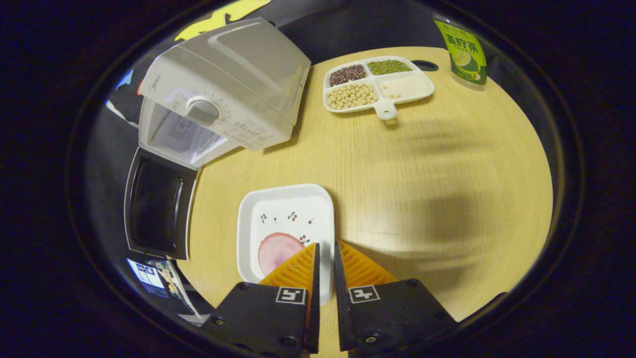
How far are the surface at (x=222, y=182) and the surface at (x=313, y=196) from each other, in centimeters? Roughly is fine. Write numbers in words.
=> twenty-four centimetres
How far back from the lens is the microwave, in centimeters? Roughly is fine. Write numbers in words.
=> eleven centimetres
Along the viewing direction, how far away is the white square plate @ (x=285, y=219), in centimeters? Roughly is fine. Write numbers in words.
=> eighteen centimetres
